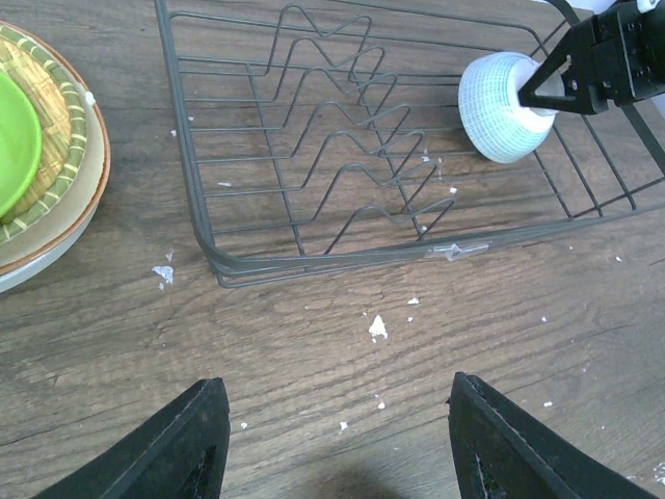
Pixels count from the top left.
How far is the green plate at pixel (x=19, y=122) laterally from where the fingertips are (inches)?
7.5 in to the left
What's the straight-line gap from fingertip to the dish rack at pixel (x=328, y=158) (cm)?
About 30.4 cm
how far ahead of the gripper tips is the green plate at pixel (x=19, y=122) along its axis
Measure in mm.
About 180 mm
